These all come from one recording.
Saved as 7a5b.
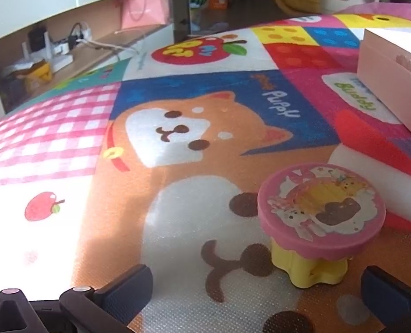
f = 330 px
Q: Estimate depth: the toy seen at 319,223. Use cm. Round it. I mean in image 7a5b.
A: 12 cm
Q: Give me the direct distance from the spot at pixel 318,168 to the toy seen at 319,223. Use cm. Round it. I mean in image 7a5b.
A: 4 cm
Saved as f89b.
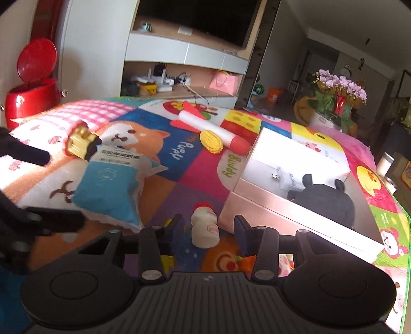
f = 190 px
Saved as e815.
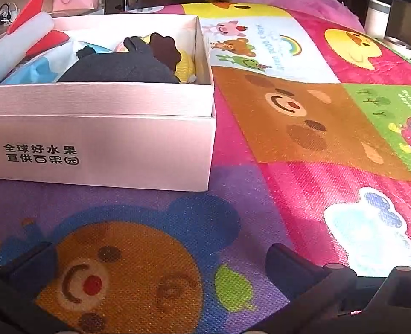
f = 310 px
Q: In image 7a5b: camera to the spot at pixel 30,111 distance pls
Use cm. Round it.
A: 37 cm
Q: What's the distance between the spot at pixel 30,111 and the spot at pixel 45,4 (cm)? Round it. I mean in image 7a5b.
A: 110 cm
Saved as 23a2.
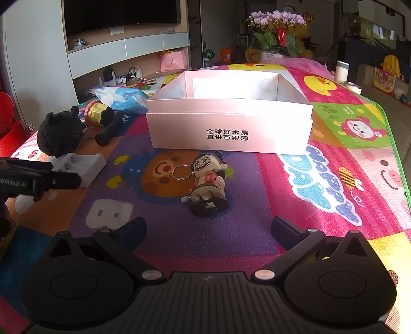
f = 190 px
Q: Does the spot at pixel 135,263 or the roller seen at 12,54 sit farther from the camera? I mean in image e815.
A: the roller seen at 12,54
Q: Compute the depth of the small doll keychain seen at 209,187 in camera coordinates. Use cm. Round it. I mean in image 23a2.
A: 15 cm
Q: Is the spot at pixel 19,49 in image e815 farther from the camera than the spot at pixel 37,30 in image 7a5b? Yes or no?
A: no
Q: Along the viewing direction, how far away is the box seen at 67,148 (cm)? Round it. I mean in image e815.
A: 17 cm
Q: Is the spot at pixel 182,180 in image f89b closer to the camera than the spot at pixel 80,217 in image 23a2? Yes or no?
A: no
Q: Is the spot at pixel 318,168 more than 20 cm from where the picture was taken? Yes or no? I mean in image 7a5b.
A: no
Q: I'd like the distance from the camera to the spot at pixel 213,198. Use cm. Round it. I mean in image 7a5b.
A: 21 cm
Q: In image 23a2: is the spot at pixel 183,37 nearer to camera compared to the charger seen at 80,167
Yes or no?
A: no
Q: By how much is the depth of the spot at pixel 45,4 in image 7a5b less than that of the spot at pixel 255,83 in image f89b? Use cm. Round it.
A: 156 cm
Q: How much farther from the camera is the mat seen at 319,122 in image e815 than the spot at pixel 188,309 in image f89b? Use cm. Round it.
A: 25 cm
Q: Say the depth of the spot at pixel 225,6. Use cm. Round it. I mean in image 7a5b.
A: 403 cm
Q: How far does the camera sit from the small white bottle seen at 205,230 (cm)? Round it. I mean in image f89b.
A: 17 cm
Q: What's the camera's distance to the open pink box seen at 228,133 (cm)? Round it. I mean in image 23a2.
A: 22 cm
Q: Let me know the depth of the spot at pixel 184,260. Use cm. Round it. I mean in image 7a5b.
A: 17 cm
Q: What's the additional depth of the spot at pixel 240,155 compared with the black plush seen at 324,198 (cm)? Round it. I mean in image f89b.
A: 17 cm
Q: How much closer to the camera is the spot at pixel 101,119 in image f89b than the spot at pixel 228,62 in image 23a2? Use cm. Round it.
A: 341 cm
